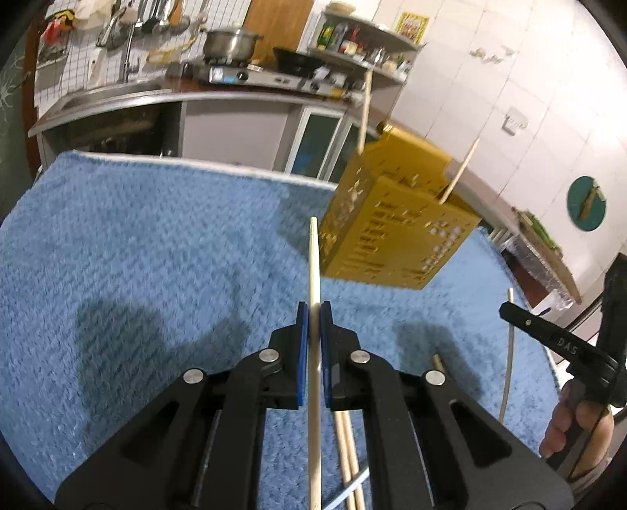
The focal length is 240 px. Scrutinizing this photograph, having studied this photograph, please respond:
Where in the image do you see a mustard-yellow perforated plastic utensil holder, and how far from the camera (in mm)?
[395,232], 231 mm

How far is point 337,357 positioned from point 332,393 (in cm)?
1.6

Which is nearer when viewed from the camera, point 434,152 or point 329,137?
point 434,152

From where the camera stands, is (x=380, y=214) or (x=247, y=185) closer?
(x=380, y=214)

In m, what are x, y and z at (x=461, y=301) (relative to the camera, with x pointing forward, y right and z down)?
(0.327, 0.234, 0.081)

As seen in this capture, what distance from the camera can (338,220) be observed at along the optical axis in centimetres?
25.6

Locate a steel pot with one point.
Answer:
[231, 43]

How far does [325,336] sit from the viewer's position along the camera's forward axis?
9.4cm

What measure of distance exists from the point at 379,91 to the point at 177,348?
2.02 metres

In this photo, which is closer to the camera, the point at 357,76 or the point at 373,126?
the point at 373,126

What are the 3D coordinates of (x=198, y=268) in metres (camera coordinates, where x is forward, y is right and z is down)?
(0.221, -0.114, 0.018)

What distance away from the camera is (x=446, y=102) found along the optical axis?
4.096ft

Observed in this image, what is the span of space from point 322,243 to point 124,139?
918 mm

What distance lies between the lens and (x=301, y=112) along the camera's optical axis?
105.9 centimetres

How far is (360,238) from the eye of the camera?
0.24m

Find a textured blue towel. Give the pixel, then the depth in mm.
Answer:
[156,243], 221 mm

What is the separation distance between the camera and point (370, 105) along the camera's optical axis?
5.375ft

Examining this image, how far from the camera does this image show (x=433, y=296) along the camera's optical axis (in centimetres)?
31.2

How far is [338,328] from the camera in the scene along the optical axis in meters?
0.10

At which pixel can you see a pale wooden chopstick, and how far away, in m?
(313, 267), 0.139 m

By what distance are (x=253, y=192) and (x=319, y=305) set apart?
256 millimetres
